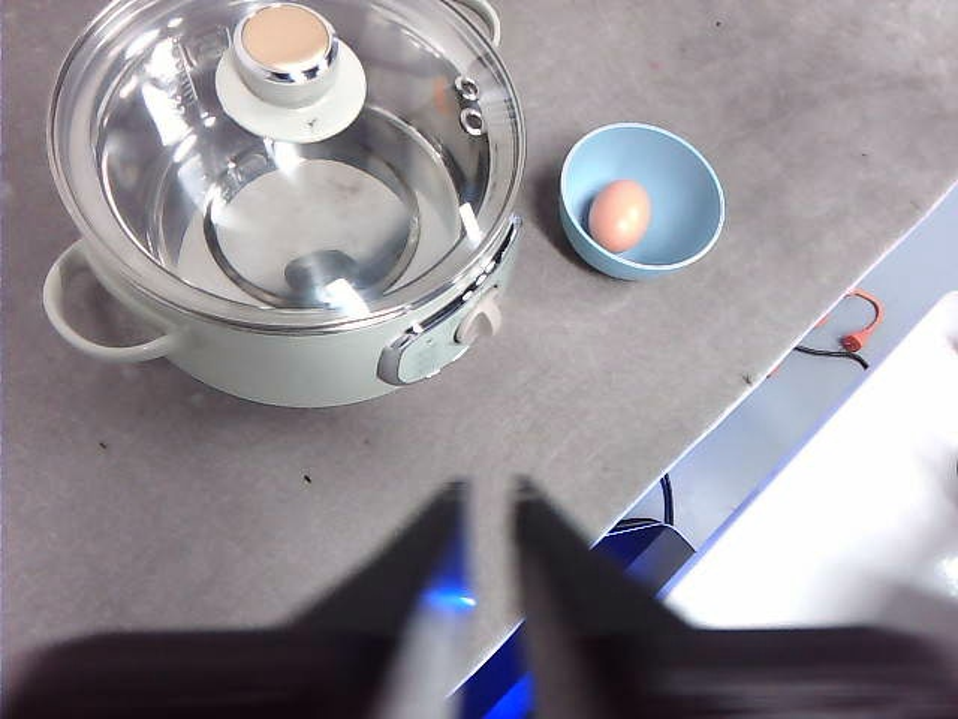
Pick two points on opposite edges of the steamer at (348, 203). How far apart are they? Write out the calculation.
Real span ≈ 22.1 cm
Endpoints: (63, 203), (514, 203)
Apparent span = 514 - 63 = 451 px
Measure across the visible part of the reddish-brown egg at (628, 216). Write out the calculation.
Real span ≈ 4.6 cm
Endpoints: (589, 216), (650, 216)
Apparent span = 650 - 589 = 61 px
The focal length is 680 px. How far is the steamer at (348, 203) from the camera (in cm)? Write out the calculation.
Depth = focal length · real span / apparent span = 680 · 22.1 / 451 = 33.3 cm
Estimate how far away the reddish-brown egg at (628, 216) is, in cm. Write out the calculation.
Depth = focal length · real span / apparent span = 680 · 4.6 / 61 = 51.3 cm
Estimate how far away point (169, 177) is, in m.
0.397
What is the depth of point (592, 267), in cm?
51.1
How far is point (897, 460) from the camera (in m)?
0.544
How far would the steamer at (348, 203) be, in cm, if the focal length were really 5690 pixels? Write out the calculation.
Depth = focal length · real span / apparent span = 5690 · 22.1 / 451 = 278.8 cm
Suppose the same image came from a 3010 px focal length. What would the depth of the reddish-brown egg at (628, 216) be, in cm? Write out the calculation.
Depth = focal length · real span / apparent span = 3010 · 4.6 / 61 = 227.0 cm
